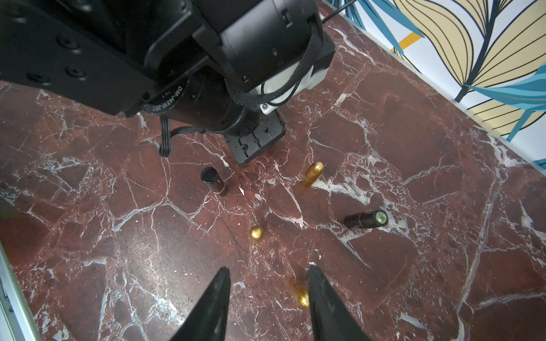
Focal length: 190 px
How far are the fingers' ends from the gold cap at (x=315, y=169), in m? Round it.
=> 0.17
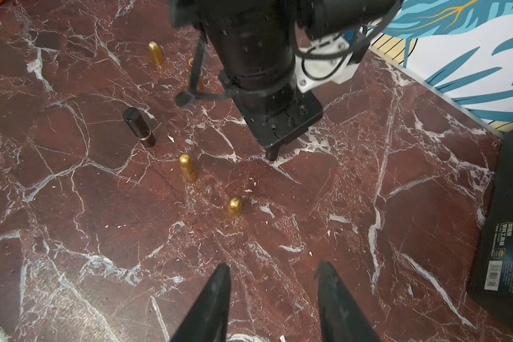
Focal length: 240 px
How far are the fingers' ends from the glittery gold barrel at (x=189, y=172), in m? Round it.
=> 0.25
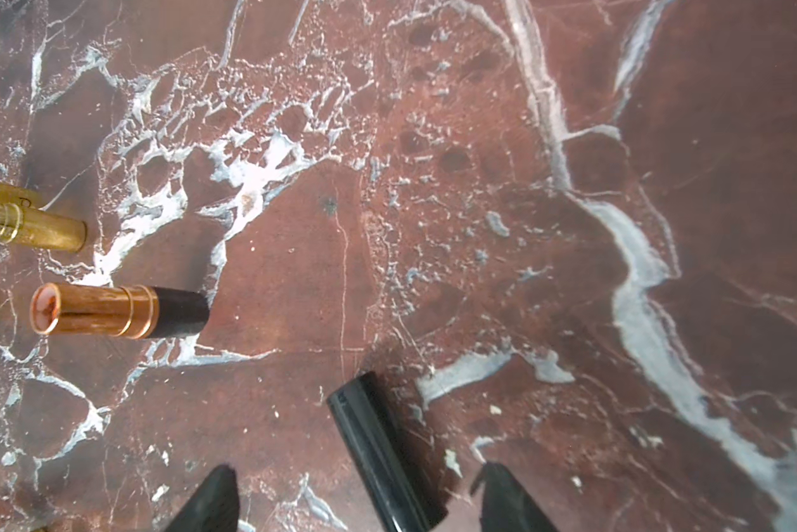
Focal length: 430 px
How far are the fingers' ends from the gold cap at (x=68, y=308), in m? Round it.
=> 0.11
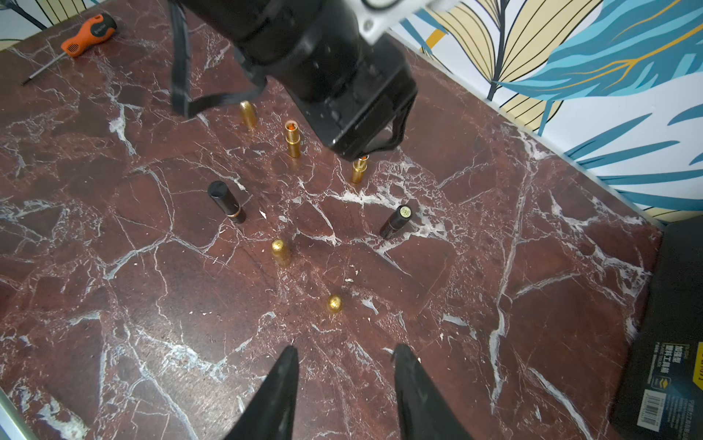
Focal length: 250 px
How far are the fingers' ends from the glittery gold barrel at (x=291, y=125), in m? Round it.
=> 0.29
